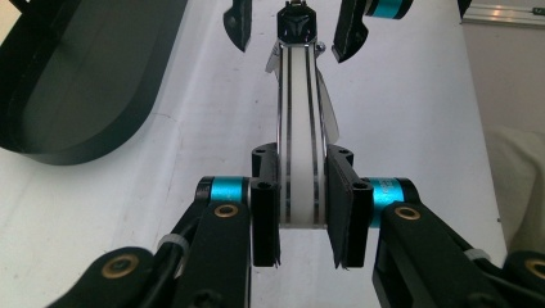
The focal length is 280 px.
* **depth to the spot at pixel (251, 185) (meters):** 0.072
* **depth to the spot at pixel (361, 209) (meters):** 0.069
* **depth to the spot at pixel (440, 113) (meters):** 0.248
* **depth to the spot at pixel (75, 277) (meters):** 0.218
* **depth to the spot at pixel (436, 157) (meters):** 0.234
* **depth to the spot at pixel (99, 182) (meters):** 0.247
